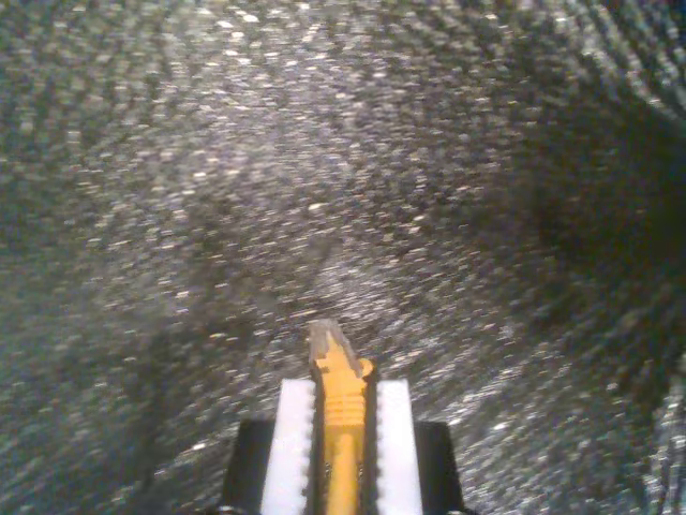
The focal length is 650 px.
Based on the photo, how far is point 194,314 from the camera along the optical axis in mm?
290

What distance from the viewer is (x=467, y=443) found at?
0.29 metres

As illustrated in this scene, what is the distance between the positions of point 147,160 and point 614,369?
0.765 ft

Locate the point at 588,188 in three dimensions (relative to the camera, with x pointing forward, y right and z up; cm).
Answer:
(31.0, 11.2, 3.2)

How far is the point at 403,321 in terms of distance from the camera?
0.30m

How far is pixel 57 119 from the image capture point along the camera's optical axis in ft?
0.96

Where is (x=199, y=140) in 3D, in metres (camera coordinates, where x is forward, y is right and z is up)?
(0.296, -0.068, 0.052)

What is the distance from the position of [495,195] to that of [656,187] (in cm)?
7.8

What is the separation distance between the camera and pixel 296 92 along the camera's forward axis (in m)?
0.30

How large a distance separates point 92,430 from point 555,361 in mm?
207

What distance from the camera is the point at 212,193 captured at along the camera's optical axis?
0.968ft

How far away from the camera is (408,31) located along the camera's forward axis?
1.011 ft

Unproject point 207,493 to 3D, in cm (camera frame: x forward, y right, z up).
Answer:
(28.3, -6.2, -10.2)

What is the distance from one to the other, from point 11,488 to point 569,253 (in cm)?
26.7

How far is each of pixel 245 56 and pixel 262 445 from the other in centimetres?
17.9

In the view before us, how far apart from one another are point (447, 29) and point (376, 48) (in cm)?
3.5

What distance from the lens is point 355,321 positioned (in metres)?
0.29

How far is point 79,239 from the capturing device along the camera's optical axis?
0.947ft
